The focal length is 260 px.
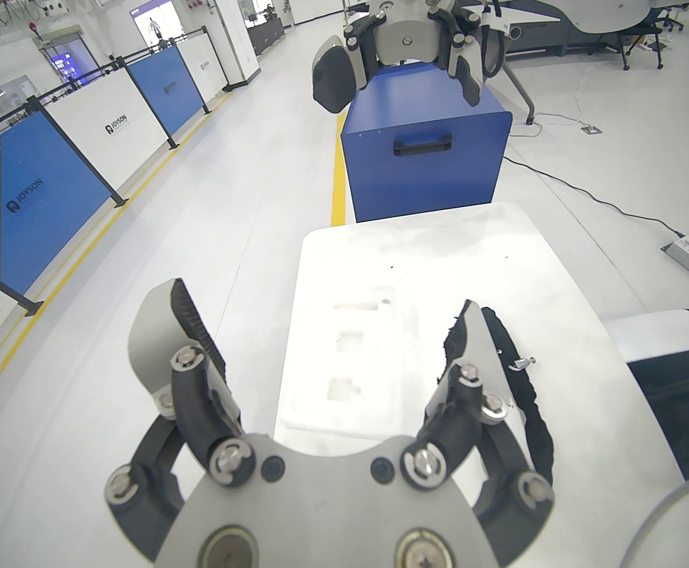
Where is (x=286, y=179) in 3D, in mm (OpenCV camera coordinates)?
(-391, -971, 2287)

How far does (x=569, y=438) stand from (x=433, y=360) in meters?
0.217

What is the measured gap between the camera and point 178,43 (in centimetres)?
385.9

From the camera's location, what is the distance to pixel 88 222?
263.1 cm

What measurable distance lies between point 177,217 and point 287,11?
6133mm

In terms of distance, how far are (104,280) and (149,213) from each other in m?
0.898

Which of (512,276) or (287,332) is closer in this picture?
(512,276)

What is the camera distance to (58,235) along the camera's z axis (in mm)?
2299

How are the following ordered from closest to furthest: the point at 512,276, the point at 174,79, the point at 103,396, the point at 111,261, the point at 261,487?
the point at 261,487 → the point at 512,276 → the point at 103,396 → the point at 111,261 → the point at 174,79

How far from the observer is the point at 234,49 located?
4.674 m

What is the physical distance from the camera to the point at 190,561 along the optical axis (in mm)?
43

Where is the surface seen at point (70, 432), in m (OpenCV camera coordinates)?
(-1.307, 0.727, 1.184)

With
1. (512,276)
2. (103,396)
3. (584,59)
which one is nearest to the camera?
(512,276)

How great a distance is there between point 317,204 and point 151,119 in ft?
10.374

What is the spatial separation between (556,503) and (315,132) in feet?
10.644

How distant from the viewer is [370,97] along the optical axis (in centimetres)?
83.3

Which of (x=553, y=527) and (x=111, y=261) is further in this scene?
(x=111, y=261)

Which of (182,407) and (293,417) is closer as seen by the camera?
(182,407)

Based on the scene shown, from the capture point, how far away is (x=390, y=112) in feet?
2.303

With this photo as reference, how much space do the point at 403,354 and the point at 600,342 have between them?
0.338 meters

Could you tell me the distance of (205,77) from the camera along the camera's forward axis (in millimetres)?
4466

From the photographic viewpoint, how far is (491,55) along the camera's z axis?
244 mm

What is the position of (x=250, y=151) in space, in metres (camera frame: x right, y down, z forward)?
(-0.913, -1.570, 2.902)
